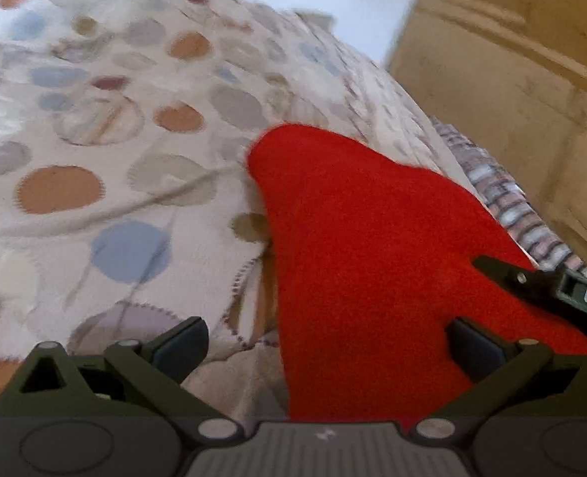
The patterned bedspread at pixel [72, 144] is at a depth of 25.7cm.
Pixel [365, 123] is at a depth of 49.6cm.
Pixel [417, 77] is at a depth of 123.8cm.
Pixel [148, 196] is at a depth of 24.6cm.
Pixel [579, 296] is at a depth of 15.1cm.
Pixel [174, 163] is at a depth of 28.2cm.
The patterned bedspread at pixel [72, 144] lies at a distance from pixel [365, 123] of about 37.8cm.
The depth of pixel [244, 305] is 21.0cm.
